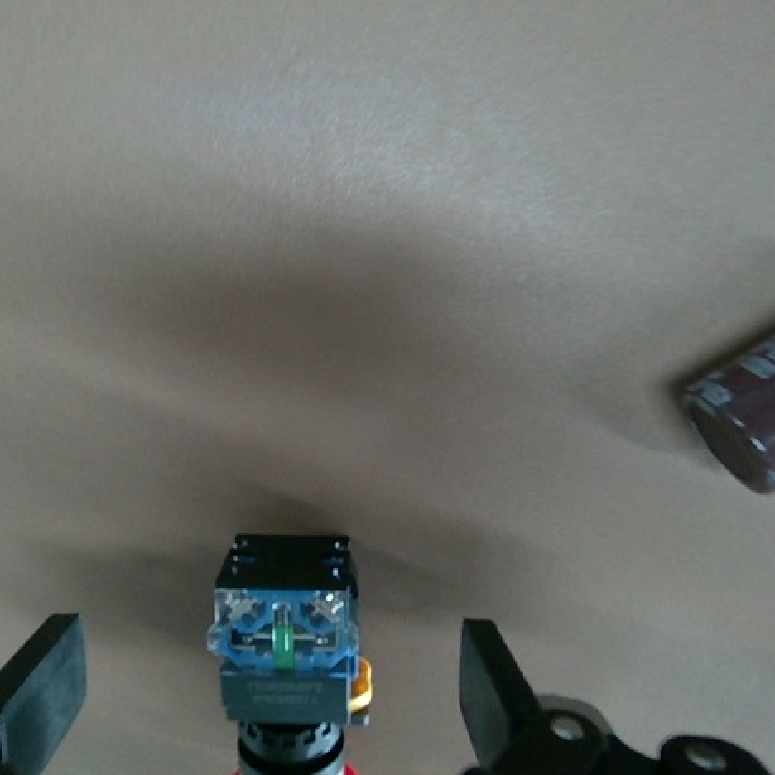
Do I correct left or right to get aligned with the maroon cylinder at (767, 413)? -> Right
